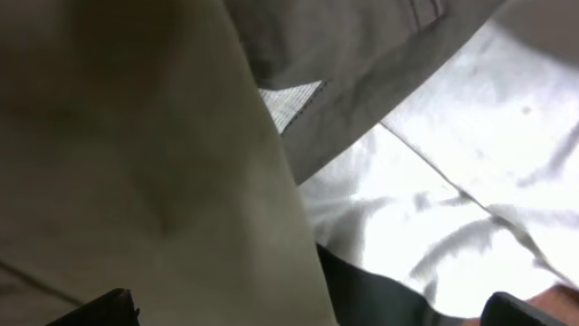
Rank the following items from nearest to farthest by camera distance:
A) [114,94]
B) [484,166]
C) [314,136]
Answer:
[114,94]
[484,166]
[314,136]

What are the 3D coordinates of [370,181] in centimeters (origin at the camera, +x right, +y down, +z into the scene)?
(3.5, 0.8, 15.8)

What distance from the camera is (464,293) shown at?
0.155 meters

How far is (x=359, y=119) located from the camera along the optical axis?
0.486 feet

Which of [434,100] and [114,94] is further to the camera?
[434,100]

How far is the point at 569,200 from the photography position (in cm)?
12.6

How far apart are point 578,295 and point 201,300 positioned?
0.154 meters

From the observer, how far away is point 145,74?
10.7cm

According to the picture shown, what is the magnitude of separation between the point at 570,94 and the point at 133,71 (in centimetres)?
14.2

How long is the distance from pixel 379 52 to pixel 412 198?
2.46 inches

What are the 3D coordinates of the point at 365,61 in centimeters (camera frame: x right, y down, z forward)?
(2.8, -3.7, 13.5)

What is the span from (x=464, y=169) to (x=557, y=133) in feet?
0.109

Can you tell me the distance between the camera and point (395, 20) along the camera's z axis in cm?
11.9

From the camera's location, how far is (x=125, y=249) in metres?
0.127

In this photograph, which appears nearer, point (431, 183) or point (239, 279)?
point (239, 279)

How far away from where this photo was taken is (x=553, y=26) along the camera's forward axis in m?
0.125

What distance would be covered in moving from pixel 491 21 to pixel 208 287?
0.460ft

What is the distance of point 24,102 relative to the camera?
0.106 metres

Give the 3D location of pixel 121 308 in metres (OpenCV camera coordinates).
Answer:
(-0.040, 0.035, 0.089)

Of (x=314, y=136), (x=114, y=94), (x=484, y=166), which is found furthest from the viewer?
(x=314, y=136)

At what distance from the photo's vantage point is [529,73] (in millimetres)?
128

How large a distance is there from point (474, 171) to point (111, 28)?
129 mm

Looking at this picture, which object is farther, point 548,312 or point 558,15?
point 548,312
